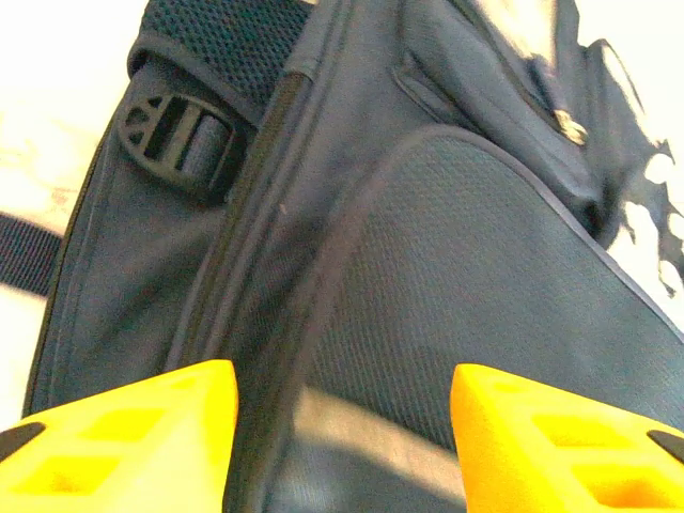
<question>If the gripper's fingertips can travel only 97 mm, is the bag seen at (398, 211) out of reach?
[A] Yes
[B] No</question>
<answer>[B]</answer>
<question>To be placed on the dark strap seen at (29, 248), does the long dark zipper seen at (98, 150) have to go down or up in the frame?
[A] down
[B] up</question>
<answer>[A]</answer>
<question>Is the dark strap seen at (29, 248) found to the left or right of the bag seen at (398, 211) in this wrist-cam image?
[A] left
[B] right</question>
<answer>[A]</answer>
